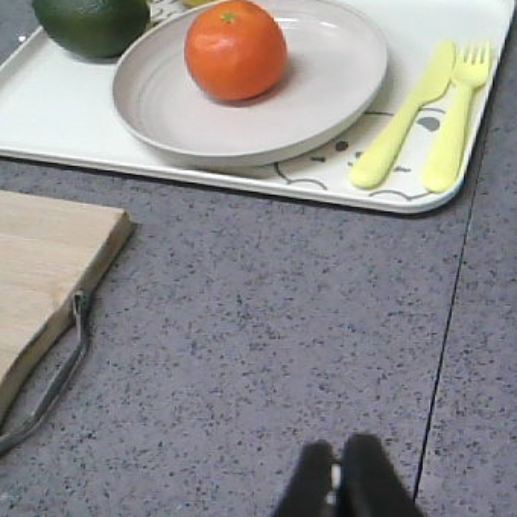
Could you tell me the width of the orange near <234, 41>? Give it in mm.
69 mm or so.
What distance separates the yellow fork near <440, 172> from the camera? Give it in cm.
About 46.7 cm from the camera.
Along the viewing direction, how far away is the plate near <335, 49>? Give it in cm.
I'd estimate 58.2 cm.
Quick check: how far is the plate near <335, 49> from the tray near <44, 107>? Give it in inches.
8.8 in
